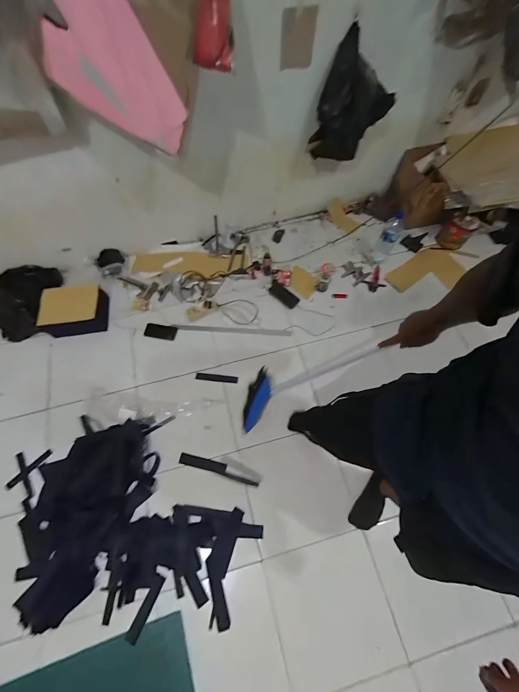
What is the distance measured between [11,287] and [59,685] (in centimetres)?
173.0

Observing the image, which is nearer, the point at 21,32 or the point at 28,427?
the point at 21,32

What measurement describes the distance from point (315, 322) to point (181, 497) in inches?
40.30

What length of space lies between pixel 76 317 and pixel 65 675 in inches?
58.22

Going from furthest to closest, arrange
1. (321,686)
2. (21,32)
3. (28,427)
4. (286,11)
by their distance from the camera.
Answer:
(28,427), (286,11), (321,686), (21,32)

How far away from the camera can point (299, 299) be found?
5.131 feet

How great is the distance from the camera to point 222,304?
1.530 meters

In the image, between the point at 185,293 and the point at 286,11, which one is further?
the point at 185,293

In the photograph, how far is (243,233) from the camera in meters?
1.816

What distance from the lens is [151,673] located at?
1.167 m

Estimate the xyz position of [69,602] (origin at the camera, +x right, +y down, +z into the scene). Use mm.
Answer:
(-690, 930, 1036)

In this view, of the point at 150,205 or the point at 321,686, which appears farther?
the point at 150,205

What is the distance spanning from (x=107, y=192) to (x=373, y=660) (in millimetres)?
2191

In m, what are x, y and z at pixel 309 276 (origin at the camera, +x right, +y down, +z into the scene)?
(0.279, -0.389, 1.593)

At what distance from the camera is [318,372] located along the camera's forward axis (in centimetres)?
137.6

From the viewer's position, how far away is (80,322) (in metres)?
1.474

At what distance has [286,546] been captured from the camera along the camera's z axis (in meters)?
1.110

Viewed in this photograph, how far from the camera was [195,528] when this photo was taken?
3.715 feet

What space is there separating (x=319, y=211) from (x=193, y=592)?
2.024 metres

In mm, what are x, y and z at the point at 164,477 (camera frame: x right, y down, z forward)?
(-404, 559, 1213)

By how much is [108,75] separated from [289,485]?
1517mm

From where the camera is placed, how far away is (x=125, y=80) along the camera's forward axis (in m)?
0.842

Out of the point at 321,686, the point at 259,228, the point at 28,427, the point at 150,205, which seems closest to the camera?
the point at 321,686
